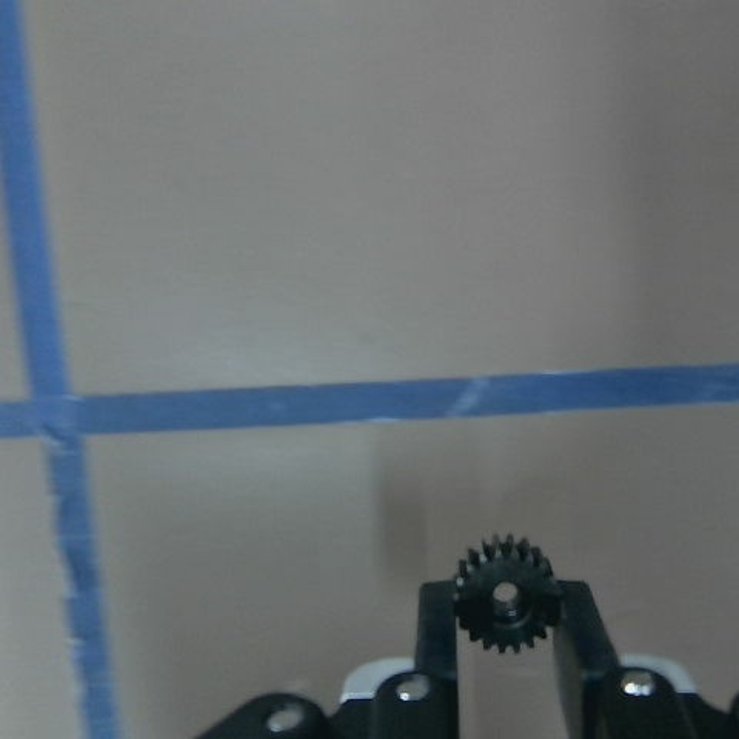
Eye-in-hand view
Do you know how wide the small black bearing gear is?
approximately 22 mm
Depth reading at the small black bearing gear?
approximately 153 mm
